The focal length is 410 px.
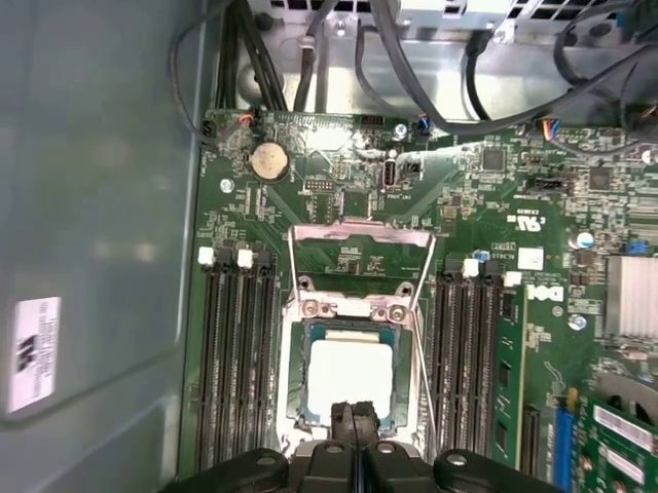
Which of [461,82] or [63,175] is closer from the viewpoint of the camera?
[63,175]

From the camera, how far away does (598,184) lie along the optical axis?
0.22m

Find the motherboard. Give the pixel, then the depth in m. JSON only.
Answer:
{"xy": [339, 189], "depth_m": 0.225}

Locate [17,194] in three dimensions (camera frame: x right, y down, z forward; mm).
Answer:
(-81, -15, 106)

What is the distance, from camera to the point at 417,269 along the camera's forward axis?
22.2 centimetres

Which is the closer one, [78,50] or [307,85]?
[78,50]

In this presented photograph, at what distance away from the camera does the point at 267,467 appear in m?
0.10

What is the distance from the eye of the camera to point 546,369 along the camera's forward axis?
217 mm

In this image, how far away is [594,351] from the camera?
0.22m

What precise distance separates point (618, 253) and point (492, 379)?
9.7 centimetres

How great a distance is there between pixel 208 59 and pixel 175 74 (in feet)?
0.17

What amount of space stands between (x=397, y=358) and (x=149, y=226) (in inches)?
5.49

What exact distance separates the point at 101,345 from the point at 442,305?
0.16 m

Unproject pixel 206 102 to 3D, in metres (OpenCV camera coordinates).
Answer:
(-0.069, -0.085, 0.233)

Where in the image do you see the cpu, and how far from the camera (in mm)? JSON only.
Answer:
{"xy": [350, 375], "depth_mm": 212}

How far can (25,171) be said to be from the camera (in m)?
0.11

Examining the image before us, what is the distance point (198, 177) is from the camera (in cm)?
23.0

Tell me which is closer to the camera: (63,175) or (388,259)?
(63,175)

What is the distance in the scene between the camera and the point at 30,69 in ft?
0.35
